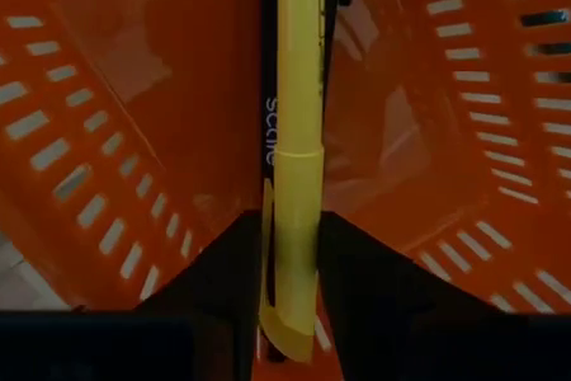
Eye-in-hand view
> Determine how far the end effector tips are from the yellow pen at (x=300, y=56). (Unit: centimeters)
About 4.9 centimeters straight-line.
